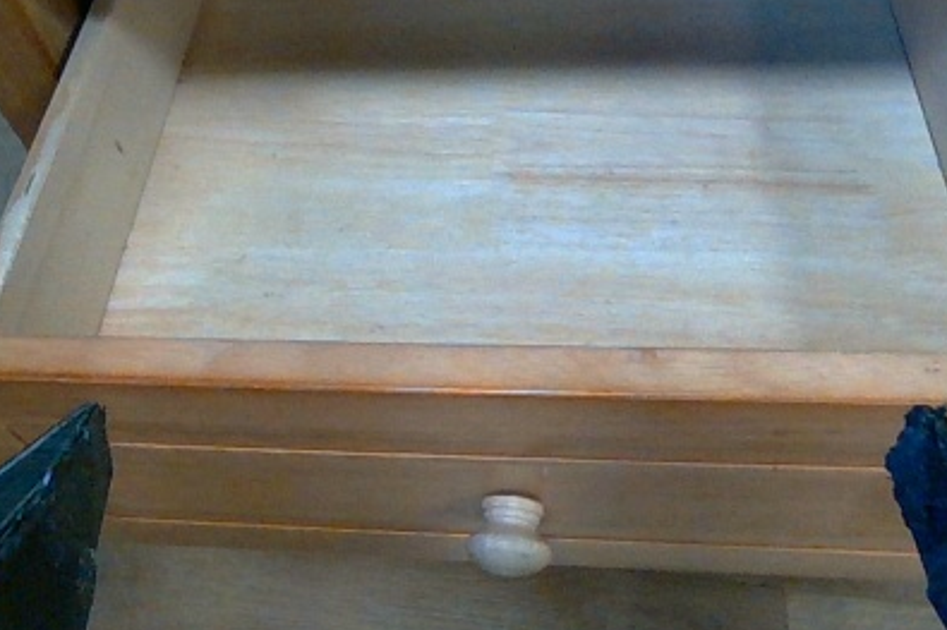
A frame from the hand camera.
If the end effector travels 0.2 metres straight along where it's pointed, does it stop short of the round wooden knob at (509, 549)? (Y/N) N
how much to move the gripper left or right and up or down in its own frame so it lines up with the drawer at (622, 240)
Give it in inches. Right: 3.0 inches, down: 5.1 inches
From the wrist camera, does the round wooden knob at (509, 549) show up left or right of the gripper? Right
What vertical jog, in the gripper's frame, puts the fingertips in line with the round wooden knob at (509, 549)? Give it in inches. Down: 5.8 inches
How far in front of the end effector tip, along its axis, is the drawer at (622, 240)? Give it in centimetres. 24.7 centimetres
